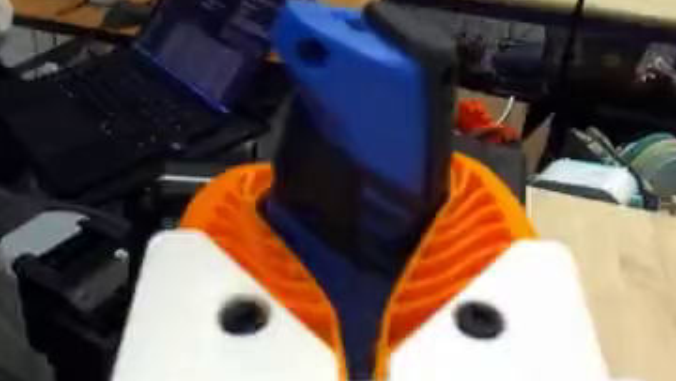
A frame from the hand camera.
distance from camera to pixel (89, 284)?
From the lens, pixel (89, 284) is about 39.4 cm away.

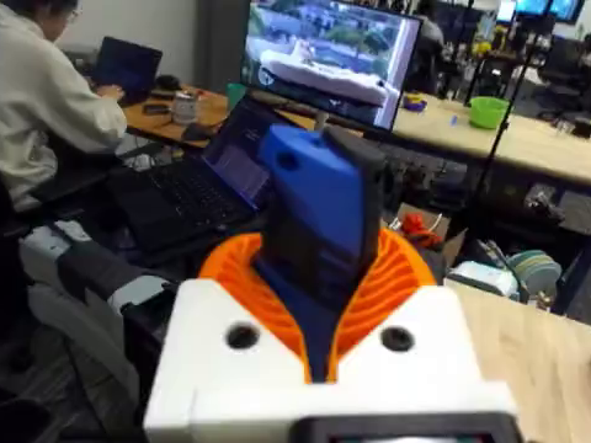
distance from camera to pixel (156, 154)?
From the lens, pixel (156, 154) is about 349.9 cm away.

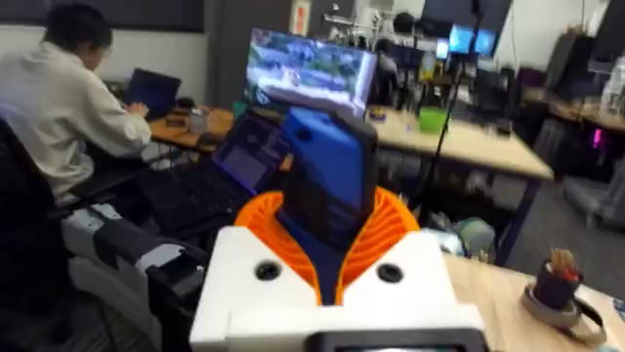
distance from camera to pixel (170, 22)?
From the lens, pixel (170, 22) is about 329.3 cm away.

